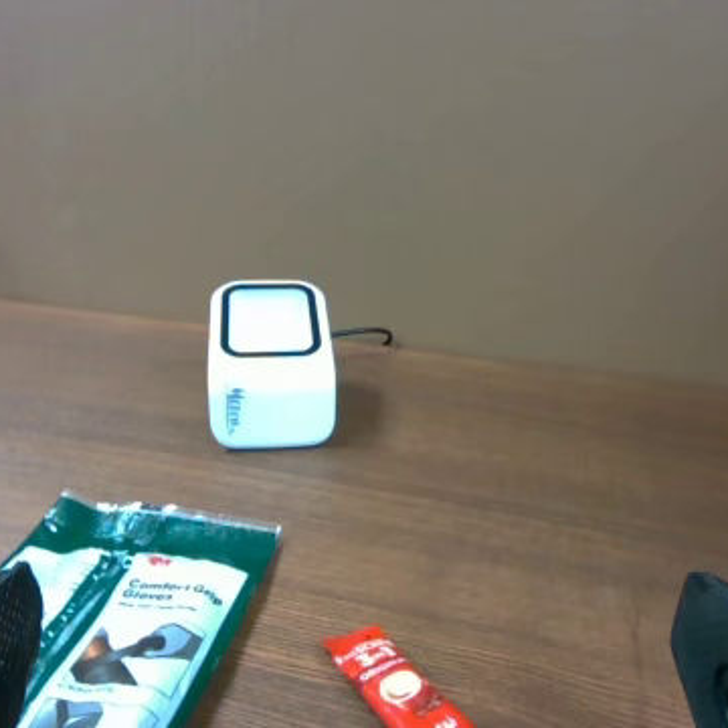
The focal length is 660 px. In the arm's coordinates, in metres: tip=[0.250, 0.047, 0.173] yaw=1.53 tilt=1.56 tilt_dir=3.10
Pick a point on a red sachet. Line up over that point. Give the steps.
Red sachet: at (397, 690)
Spot straight below the gripper: below the picture
Offset right in the picture ≈ 0.024 m
Offset up in the picture ≈ 0.125 m
Picture right, in the arm's axes = (cos(yaw), sin(yaw)) = (cos(1.53), sin(1.53)) = (0.041, 0.999)
Picture up, in the arm's axes = (-sin(yaw), cos(yaw)) = (-0.999, 0.041)
Move = offset right × picture right + offset up × picture up = 0.024 × (0.041, 0.999) + 0.125 × (-0.999, 0.041) = (-0.124, 0.029) m
New position = tip + move = (0.250, 0.047) + (-0.124, 0.029) = (0.126, 0.076) m
Distance to move = √((-0.124)² + 0.029²) = 0.127 m
Lined up before moving (within 0.02 m)? 0.127 ≥ 0.02, so no
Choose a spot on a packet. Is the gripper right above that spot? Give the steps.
Packet: at (150, 569)
Spot straight below the gripper: below the picture
Offset right in the picture ≈ -0.100 m
Offset up in the picture ≈ 0.187 m
Picture right, in the arm's axes = (cos(yaw), sin(yaw)) = (cos(1.53), sin(1.53)) = (0.041, 0.999)
Picture up, in the arm's axes = (-sin(yaw), cos(yaw)) = (-0.999, 0.041)
Move = offset right × picture right + offset up × picture up = -0.100 × (0.041, 0.999) + 0.187 × (-0.999, 0.041) = (-0.191, -0.092) m
New position = tip + move = (0.250, 0.047) + (-0.191, -0.092) = (0.059, -0.045) m
Distance to move = √((-0.191)² + (-0.092)²) = 0.212 m
Lined up (within 0.02 m)? 0.212 ≥ 0.02, so no
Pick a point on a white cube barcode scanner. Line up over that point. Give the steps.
White cube barcode scanner: at (271, 373)
Spot straight below the gripper: below the picture
Offset right in the picture ≈ -0.055 m
Offset up in the picture ≈ 0.333 m
Picture right, in the arm's axes = (cos(yaw), sin(yaw)) = (cos(1.53), sin(1.53)) = (0.041, 0.999)
Picture up, in the arm's axes = (-sin(yaw), cos(yaw)) = (-0.999, 0.041)
Move = offset right × picture right + offset up × picture up = -0.055 × (0.041, 0.999) + 0.333 × (-0.999, 0.041) = (-0.335, -0.041) m
New position = tip + move = (0.250, 0.047) + (-0.335, -0.041) = (-0.085, 0.006) m
Distance to move = √((-0.335)² + (-0.041)²) = 0.337 m
Lined up before moving (within 0.02 m)? 0.337 ≥ 0.02, so no
